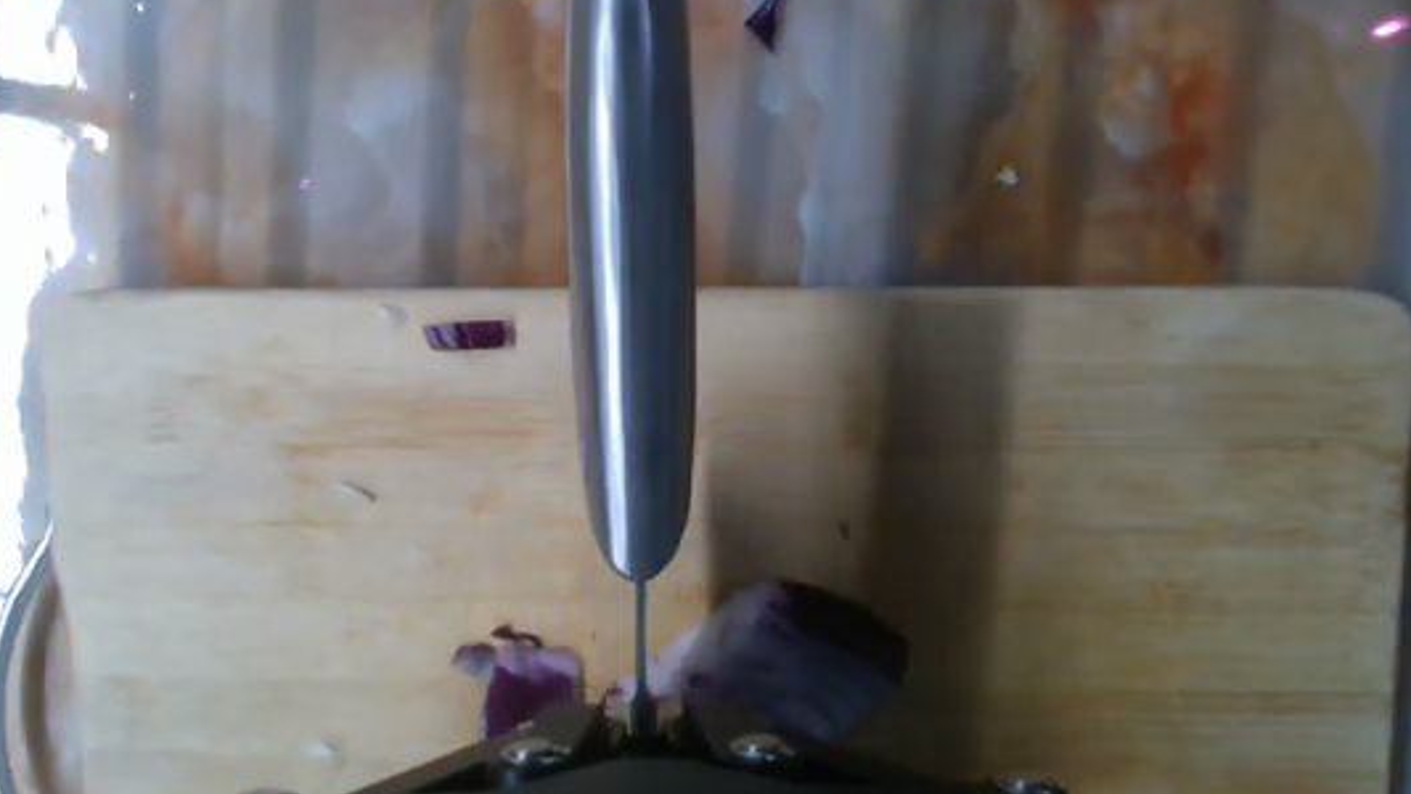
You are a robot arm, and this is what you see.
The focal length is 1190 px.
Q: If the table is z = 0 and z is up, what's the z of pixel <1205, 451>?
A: About 1.9 centimetres
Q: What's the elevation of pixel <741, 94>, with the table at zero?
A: About 0.0 centimetres
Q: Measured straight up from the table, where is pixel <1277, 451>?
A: About 1.9 centimetres
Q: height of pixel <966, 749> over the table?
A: About 1.8 centimetres
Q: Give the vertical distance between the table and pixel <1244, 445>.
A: About 1.9 centimetres
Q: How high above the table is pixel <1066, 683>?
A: About 1.8 centimetres
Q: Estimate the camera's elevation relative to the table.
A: About 31.0 centimetres
